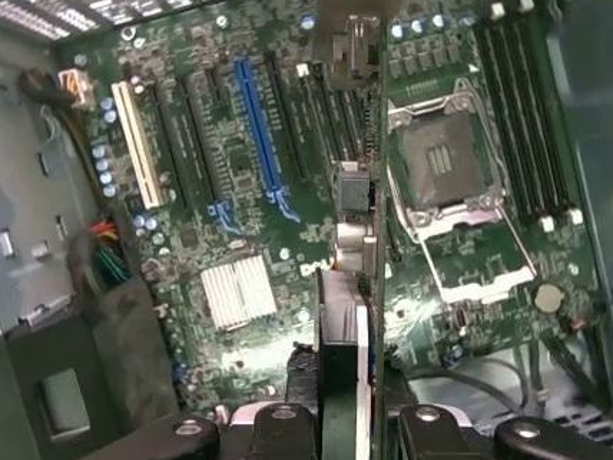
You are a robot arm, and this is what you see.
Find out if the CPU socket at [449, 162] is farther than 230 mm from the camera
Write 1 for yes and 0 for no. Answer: 1
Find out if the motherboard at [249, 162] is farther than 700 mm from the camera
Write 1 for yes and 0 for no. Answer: 0
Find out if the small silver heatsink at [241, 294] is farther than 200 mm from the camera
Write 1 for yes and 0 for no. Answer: 1
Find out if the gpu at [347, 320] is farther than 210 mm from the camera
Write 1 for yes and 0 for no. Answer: 0
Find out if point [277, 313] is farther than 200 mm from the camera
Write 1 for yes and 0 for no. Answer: 1
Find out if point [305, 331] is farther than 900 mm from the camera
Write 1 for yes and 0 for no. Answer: 0
